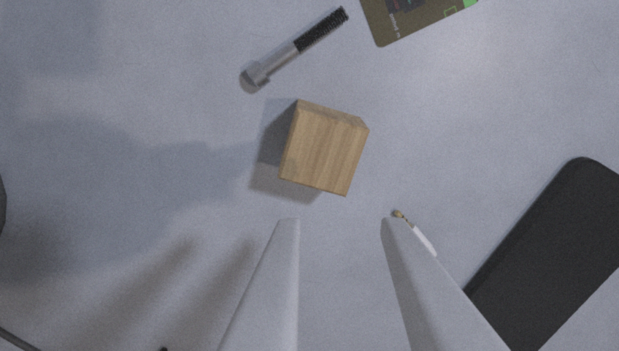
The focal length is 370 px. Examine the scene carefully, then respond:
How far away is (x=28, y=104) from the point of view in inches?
7.67

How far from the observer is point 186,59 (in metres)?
0.19

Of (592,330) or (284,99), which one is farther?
(592,330)

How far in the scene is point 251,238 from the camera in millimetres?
224

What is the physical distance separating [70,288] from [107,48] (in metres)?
0.15

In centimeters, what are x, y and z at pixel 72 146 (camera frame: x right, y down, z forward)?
(-13.1, -1.6, 20.3)

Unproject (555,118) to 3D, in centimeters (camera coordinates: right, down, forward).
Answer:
(13.5, -3.1, 20.1)

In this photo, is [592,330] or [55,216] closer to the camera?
[55,216]

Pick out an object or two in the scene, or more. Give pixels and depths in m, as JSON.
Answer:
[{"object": "block", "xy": [323, 148], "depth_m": 0.169}, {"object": "phone", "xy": [552, 257], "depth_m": 0.222}, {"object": "plug", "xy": [418, 232], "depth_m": 0.217}, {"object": "bolt", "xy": [294, 48], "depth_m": 0.177}]

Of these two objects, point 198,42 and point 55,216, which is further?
point 55,216

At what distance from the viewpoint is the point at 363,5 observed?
0.18 meters

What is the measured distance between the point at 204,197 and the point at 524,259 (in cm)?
19.5

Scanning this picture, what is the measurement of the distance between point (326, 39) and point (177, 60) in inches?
3.05

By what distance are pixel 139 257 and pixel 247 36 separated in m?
0.15

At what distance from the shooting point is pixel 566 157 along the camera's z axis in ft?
0.69

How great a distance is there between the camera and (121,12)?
18.0 centimetres

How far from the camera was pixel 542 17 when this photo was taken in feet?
0.60

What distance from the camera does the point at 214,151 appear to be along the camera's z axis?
0.20 m
